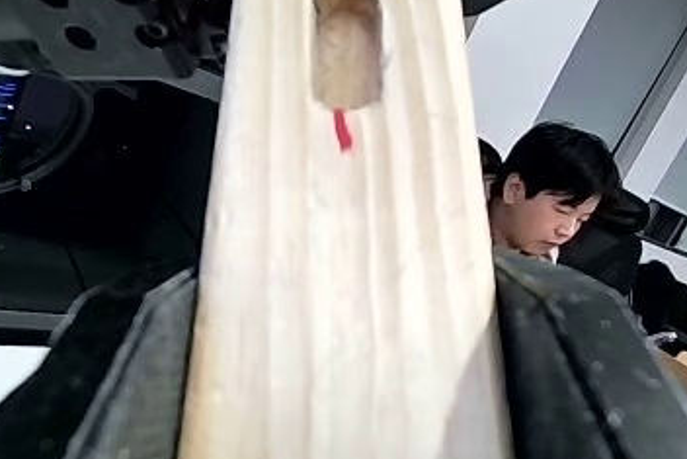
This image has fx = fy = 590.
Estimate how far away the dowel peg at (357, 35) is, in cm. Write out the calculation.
Physical size ≈ 1.1 cm
Edges: (315, 35), (381, 35)
Size in pixels = 381 − 315 = 66 px
Distance from the camera = focal length × physical size ÷ size in pixels = 590 × 1.1 ÷ 66 = 9.8 cm
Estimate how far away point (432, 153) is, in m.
0.088
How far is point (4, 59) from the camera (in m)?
0.144
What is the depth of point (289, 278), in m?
0.080
